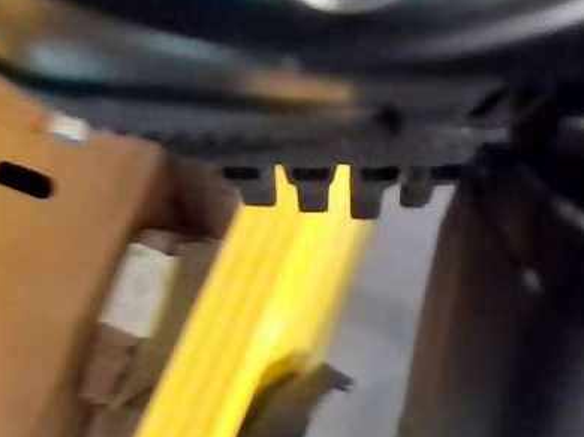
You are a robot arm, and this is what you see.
Input: How far is the surface at 357,159 from where the picture was taken? No need to be exact. Don't use digits.
Output: Eight centimetres.
Input: Quick one: depth of the surface at 86,246? No need to be exact. Don't use digits.
Output: Fifty-two centimetres.
Input: What distance separates the surface at 120,20 from the camera? No need to be exact. Don't use digits.
Output: Five centimetres.
Input: How far from the camera would you say the surface at 208,401 is? No need to be exact. Don't use digits.
Output: Twenty-seven centimetres.
